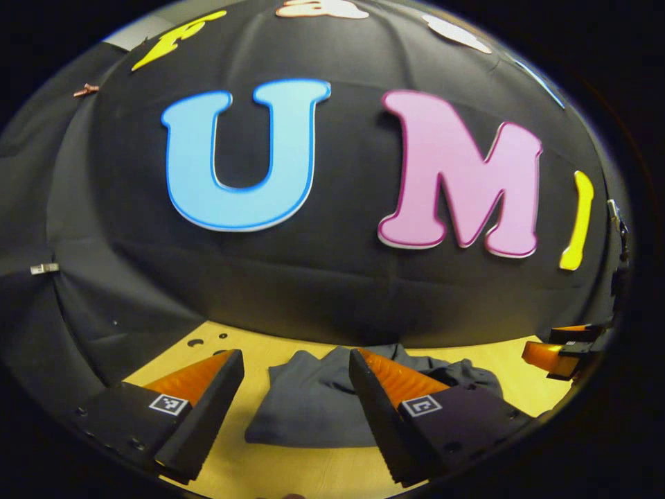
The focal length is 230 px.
- distance from camera to point [413, 242]: 353 mm
- measured depth of point [378, 328]: 452 mm
- range to point [204, 353]: 421 mm
- estimated depth of point [287, 292]: 428 mm
